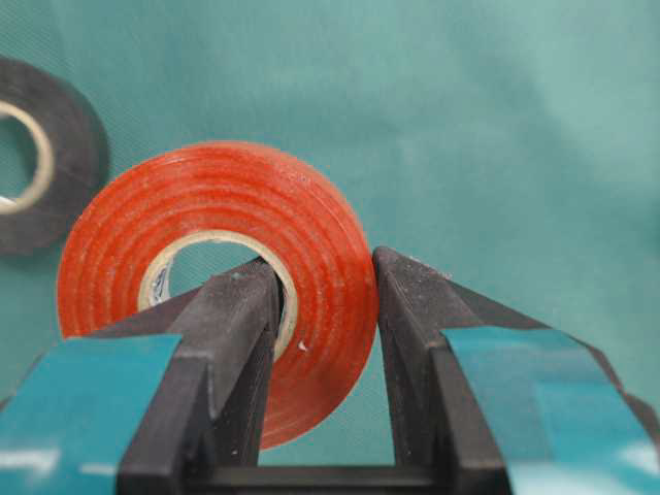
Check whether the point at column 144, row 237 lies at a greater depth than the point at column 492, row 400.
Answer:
yes
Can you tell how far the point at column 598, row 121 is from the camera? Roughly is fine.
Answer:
Close to 258 mm.
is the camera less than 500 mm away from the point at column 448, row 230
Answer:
yes
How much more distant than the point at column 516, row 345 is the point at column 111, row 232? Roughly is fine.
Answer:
Estimated 46 mm.
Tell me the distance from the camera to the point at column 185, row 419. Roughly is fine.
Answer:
73 mm.
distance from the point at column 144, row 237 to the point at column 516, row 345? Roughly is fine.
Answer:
About 80 mm apart.
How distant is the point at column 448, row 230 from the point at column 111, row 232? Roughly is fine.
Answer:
Around 156 mm.
